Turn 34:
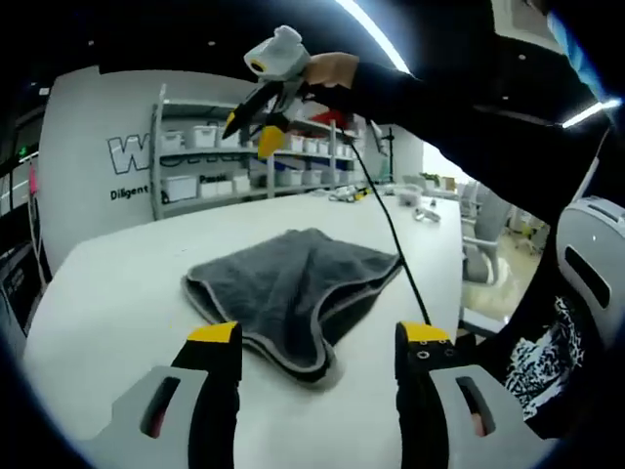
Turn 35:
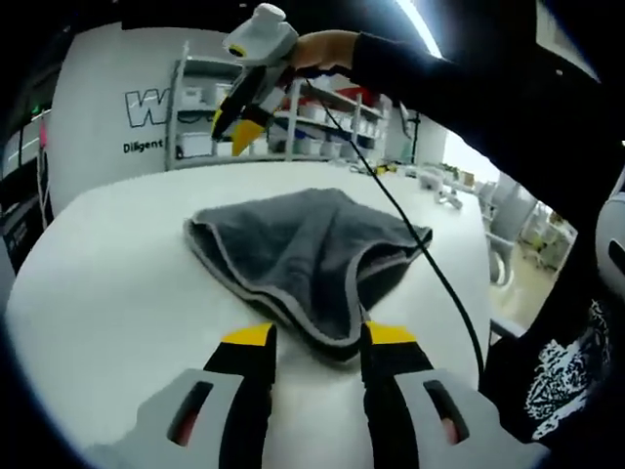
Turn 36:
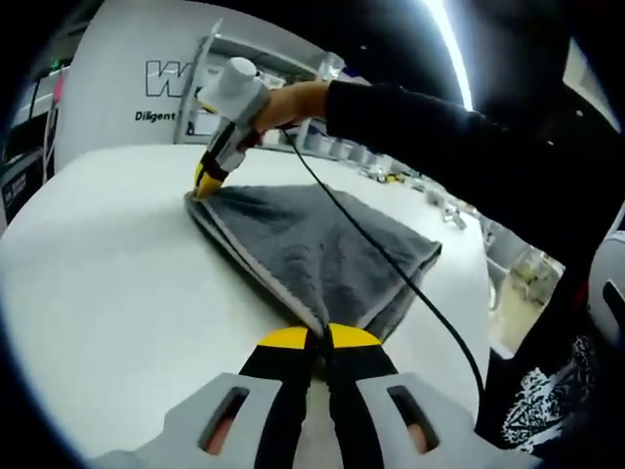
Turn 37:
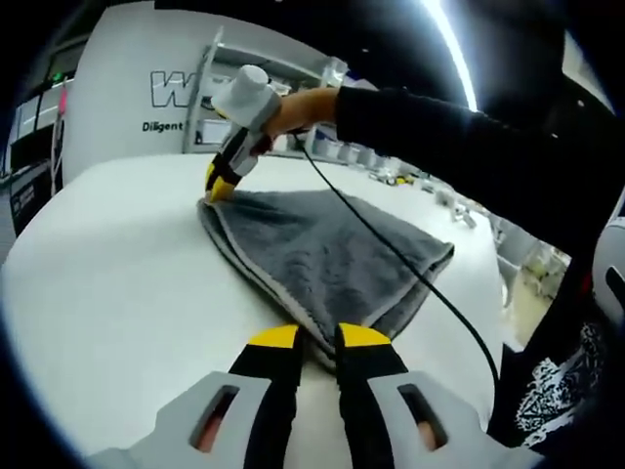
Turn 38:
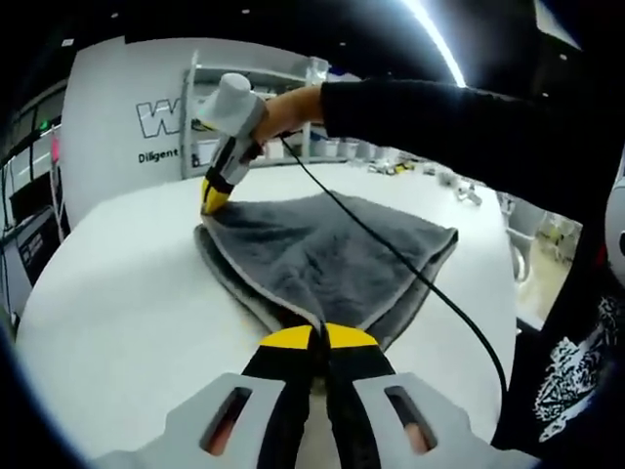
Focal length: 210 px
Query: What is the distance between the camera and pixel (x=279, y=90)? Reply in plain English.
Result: Roughly 2.555 m from the viewpoint.
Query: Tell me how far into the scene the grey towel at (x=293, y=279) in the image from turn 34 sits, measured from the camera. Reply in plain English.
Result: The grey towel at (x=293, y=279) in the image from turn 34 sits about 0.292 m away.
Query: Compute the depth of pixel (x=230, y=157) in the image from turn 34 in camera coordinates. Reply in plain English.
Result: About 2.767 m from the camera.
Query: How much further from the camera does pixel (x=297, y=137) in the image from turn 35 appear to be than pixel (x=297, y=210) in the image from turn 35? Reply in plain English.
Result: Approximately 2.983 m.
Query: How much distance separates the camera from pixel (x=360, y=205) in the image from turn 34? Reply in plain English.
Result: It's 1.125 m away.
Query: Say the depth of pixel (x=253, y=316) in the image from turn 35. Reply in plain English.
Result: I'd say 0.158 m.
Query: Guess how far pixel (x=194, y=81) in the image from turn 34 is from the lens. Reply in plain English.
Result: It's about 1.955 m away.
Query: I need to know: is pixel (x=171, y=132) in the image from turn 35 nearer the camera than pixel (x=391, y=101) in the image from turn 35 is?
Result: yes
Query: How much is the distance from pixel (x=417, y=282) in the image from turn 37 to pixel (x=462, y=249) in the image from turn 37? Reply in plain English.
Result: About 0.304 m.
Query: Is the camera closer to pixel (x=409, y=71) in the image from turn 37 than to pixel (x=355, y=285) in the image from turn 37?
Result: no
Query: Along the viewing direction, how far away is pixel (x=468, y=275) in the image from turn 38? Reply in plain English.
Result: Looks like 0.221 m.
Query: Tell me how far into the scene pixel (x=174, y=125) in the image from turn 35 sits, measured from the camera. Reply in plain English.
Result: Pixel (x=174, y=125) in the image from turn 35 sits about 1.427 m away.
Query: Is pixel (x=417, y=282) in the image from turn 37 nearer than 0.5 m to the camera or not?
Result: yes
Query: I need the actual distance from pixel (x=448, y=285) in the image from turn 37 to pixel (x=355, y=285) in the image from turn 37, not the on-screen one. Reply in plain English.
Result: Around 0.161 m.
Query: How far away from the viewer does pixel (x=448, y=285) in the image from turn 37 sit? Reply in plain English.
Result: Roughly 0.237 m.
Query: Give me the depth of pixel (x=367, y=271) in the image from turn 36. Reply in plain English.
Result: Roughly 0.204 m.
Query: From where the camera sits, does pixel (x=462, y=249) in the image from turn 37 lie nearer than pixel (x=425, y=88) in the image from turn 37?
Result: yes
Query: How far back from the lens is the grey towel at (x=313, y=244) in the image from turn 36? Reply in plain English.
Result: 0.222 m or so.
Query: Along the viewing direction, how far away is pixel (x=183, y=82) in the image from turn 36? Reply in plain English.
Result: It's 1.547 m away.
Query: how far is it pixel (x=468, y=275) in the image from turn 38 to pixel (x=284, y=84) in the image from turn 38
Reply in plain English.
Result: Roughly 3.010 m.
